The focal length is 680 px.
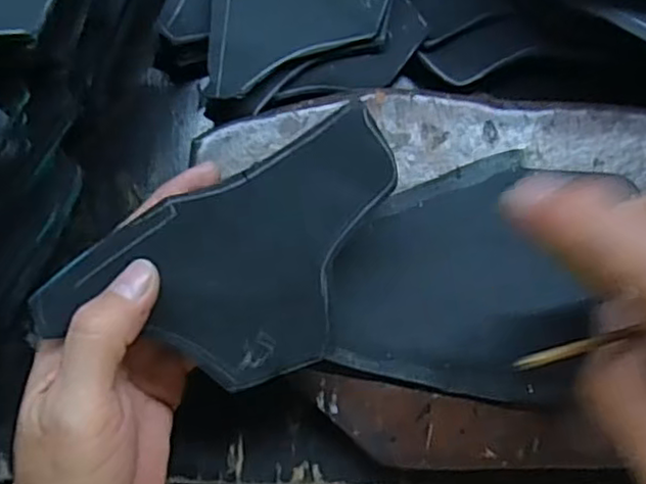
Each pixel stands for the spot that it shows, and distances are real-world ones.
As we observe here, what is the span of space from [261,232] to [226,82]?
0.09 m

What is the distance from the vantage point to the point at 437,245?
12.56 inches

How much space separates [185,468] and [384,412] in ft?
0.31

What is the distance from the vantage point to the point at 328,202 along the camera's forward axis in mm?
270

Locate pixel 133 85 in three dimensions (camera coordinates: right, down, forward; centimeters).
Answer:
(-9.5, -7.9, 33.5)

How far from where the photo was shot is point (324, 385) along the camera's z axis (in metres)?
0.30

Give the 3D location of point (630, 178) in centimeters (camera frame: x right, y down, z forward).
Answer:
(15.1, -3.1, 33.8)

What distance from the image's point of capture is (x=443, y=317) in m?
0.31

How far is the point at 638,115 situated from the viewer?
34.6 centimetres

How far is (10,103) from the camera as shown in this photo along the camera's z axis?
0.26 meters

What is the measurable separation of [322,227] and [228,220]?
0.04 metres

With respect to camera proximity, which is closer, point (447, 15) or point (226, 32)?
point (226, 32)

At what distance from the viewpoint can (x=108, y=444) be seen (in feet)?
0.73

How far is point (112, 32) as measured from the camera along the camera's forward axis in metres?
0.31

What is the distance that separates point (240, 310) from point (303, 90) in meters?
0.13

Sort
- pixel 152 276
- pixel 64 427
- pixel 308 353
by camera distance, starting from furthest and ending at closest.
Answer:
pixel 308 353 → pixel 152 276 → pixel 64 427

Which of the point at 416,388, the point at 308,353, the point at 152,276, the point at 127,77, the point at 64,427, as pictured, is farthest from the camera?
the point at 127,77

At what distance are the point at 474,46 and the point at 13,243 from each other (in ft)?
0.81

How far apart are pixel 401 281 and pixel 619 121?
0.461 feet

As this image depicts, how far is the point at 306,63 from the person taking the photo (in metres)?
0.33

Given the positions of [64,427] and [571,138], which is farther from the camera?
[571,138]

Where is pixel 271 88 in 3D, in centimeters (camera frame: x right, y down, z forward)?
(-2.5, -7.5, 32.8)

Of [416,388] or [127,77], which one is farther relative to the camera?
[127,77]
